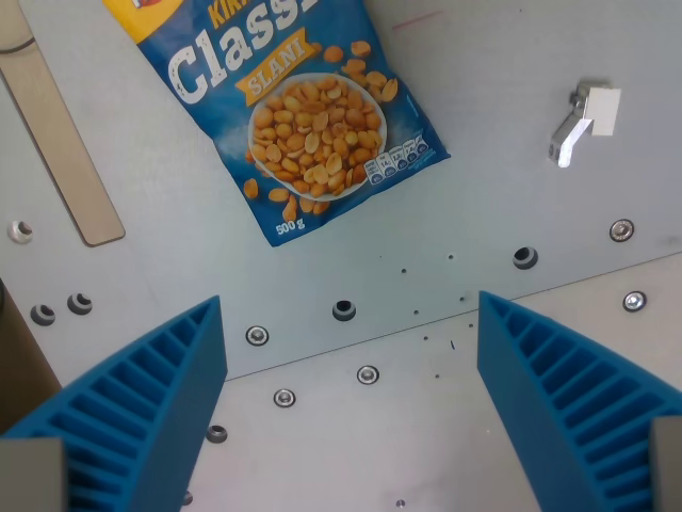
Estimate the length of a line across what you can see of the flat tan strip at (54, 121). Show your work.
Physical span ≈ 3.1 cm
Endpoints: (30, 133), (69, 115)
Span in pixels = √((69 - 30)² + (133 - 115)²) = 43 px
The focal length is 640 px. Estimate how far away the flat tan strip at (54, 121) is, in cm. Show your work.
Depth = focal length · physical span / span in pixels = 640 · 3.1 / 43 = 46.1 cm
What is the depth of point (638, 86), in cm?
44.0
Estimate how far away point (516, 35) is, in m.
0.422
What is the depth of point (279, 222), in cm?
46.0
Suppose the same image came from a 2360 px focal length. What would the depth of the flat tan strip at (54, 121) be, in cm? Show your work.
Depth = focal length · physical span / span in pixels = 2360 · 3.1 / 43 = 170.1 cm
